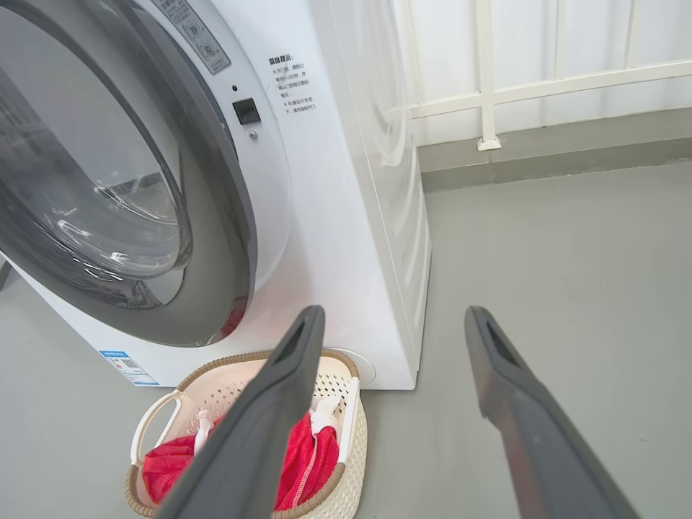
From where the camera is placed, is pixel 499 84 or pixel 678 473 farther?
pixel 499 84

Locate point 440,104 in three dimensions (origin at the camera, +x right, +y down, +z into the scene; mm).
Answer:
(297, -488, 1075)

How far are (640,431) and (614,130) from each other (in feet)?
3.17

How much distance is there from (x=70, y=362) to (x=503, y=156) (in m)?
1.35

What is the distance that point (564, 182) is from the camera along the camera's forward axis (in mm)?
964

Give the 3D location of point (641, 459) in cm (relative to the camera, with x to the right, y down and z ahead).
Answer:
(37.1, 25.3, 39.5)

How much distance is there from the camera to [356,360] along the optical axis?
546 millimetres

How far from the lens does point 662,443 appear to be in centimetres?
40.0

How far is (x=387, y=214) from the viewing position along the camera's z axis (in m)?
0.47

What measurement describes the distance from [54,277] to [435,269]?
694 mm

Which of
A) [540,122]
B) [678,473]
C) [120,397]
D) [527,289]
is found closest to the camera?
[678,473]

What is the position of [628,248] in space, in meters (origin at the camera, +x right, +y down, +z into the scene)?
(0.607, -0.024, 0.689)

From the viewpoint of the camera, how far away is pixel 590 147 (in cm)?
95.4

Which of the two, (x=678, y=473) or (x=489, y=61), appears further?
(x=489, y=61)

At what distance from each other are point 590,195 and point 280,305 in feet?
2.84

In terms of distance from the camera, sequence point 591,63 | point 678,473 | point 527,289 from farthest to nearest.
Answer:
point 591,63
point 527,289
point 678,473

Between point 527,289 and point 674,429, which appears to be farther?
point 527,289

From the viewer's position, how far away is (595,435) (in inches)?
17.10

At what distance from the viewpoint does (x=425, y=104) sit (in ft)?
3.57

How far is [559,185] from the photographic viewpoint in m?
0.96

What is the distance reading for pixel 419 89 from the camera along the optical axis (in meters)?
1.11

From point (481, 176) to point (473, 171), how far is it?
0.095 feet

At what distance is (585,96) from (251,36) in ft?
3.93
